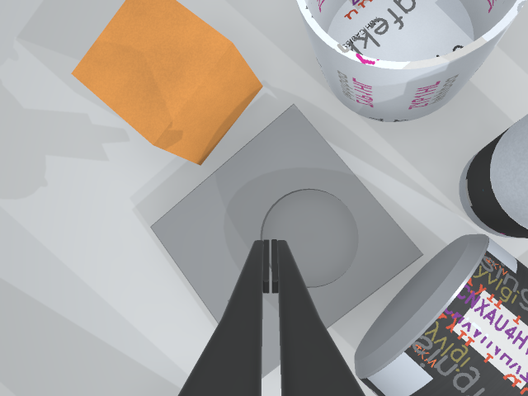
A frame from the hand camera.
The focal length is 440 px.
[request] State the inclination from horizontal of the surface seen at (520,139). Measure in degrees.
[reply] 63
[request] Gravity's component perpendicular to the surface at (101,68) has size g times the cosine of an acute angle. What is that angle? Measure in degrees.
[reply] 0
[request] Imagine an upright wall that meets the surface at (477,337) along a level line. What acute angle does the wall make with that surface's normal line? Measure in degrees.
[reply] 7
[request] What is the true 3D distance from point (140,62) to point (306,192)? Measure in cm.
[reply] 9.7
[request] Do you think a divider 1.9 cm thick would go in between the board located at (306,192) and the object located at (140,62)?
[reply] no
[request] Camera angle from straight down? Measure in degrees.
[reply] 14
